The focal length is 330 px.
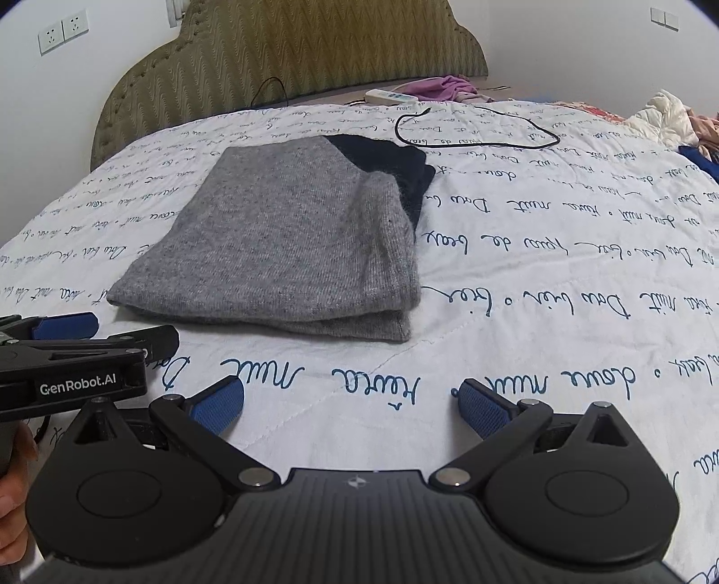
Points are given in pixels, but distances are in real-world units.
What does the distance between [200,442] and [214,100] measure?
1.16 metres

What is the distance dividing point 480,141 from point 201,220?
15.59 inches

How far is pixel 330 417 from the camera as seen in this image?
0.15 meters

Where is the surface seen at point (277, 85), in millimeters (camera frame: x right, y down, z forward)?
(-280, -774, 998)

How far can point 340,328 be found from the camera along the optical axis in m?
0.18

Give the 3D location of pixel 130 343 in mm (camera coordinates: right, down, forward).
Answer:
(-105, 20, 129)

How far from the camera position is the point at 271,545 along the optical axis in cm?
3.9

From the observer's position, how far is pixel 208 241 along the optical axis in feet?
0.72

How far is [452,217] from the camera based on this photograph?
10.49 inches

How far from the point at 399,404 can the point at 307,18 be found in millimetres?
1337

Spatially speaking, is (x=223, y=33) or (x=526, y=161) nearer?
(x=526, y=161)

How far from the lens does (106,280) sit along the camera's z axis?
0.792ft

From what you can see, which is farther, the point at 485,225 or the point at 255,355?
the point at 485,225

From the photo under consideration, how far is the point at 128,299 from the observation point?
183 millimetres

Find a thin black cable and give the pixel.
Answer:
(476, 144)

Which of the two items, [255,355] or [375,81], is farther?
[375,81]

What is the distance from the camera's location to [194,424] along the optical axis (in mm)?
73

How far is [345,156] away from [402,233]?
138 mm
